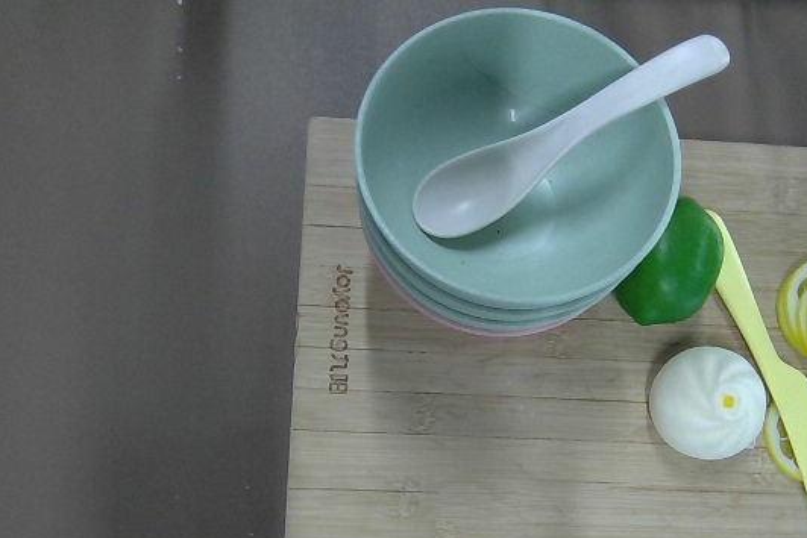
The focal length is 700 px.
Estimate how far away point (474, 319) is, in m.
0.30
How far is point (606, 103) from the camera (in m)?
0.30
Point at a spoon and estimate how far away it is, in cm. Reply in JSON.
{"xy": [474, 188], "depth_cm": 32.8}
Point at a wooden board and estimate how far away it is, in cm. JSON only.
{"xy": [446, 443], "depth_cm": 37.9}
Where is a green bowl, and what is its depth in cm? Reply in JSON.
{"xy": [484, 75], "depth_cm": 32.6}
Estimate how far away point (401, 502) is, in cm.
37.4
